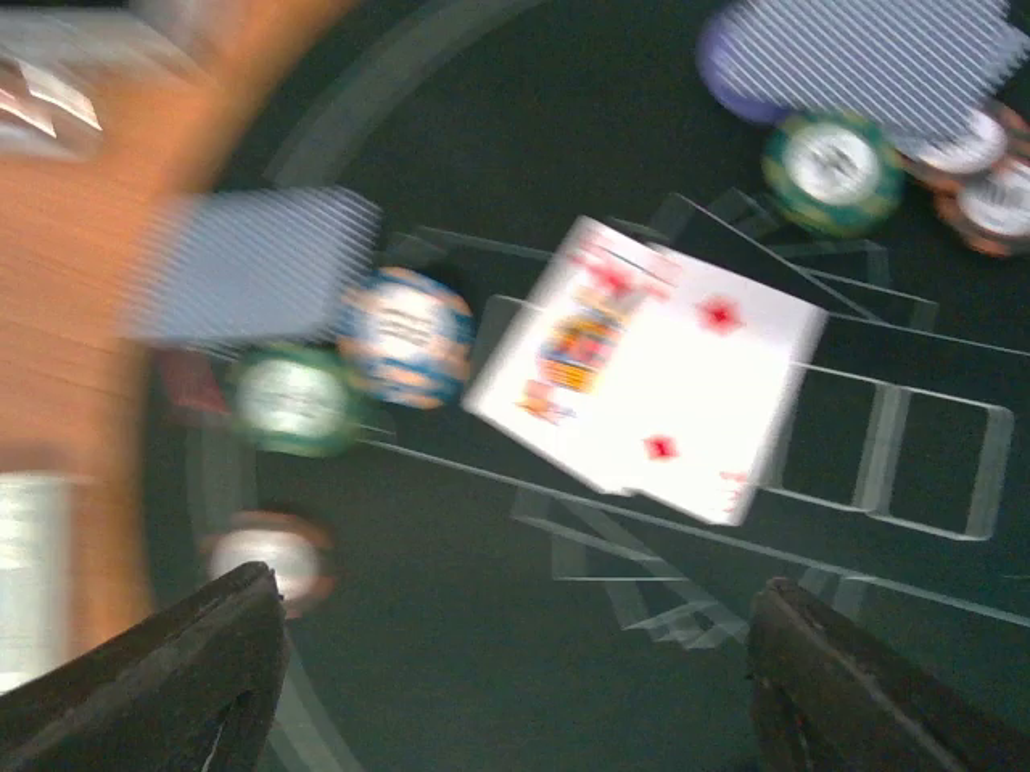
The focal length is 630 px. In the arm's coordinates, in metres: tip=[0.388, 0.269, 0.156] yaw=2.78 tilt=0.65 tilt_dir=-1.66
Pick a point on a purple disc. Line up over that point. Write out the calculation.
Purple disc: at (713, 47)
Where the gripper would land: (599, 543)
Gap right in the picture ≈ 0.047 m
Gap up in the picture ≈ 0.186 m
Picture right, in the arm's axes = (cos(yaw), sin(yaw)) = (cos(2.78), sin(2.78)) = (-0.935, 0.354)
Picture up, in the arm's axes = (-sin(yaw), cos(yaw)) = (-0.354, -0.935)
Move = gap right · picture right + gap up · picture up = 0.047 · (-0.935, 0.354) + 0.186 · (-0.354, -0.935) = (-0.110, -0.157) m
Target = tip + move = (0.388, 0.269) + (-0.110, -0.157) = (0.278, 0.112) m
Distance to move = √((-0.110)² + (-0.157)²) = 0.192 m
Lined up before the move (within 0.02 m)? 0.192 ≥ 0.02, so no
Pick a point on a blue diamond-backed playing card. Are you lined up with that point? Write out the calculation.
Blue diamond-backed playing card: at (910, 65)
Where the gripper would land: (599, 543)
Gap right in the picture ≈ 0.114 m
Gap up in the picture ≈ 0.169 m
Picture right, in the arm's axes = (cos(yaw), sin(yaw)) = (cos(2.78), sin(2.78)) = (-0.935, 0.354)
Picture up, in the arm's axes = (-sin(yaw), cos(yaw)) = (-0.354, -0.935)
Move = gap right · picture right + gap up · picture up = 0.114 · (-0.935, 0.354) + 0.169 · (-0.354, -0.935) = (-0.166, -0.118) m
Target = tip + move = (0.388, 0.269) + (-0.166, -0.118) = (0.222, 0.151) m
Distance to move = √((-0.166)² + (-0.118)²) = 0.204 m
Lined up (within 0.02 m)? 0.204 ≥ 0.02, so no
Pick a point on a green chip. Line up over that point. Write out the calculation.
Green chip: at (831, 168)
Where the gripper would land: (599, 543)
Gap right in the picture ≈ 0.081 m
Gap up in the picture ≈ 0.127 m
Picture right, in the arm's axes = (cos(yaw), sin(yaw)) = (cos(2.78), sin(2.78)) = (-0.935, 0.354)
Picture up, in the arm's axes = (-sin(yaw), cos(yaw)) = (-0.354, -0.935)
Move = gap right · picture right + gap up · picture up = 0.081 · (-0.935, 0.354) + 0.127 · (-0.354, -0.935) = (-0.121, -0.090) m
Target = tip + move = (0.388, 0.269) + (-0.121, -0.090) = (0.267, 0.179) m
Distance to move = √((-0.121)² + (-0.090)²) = 0.151 m
Lined up before the move (within 0.02 m)? 0.151 ≥ 0.02, so no
